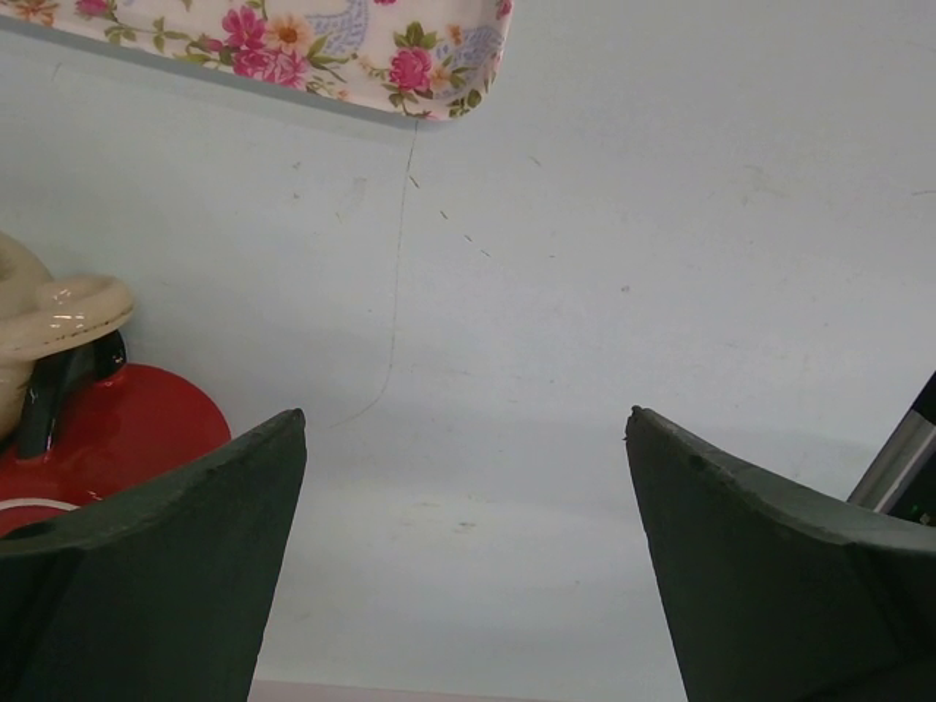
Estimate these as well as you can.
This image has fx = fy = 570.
Does dragging the beige mug near [50, 315] leftward take it away from the middle of the image?
yes
Sorting the image centre and the beige mug near [50, 315] by x ascending, which comes first, the object or the centre?
the object
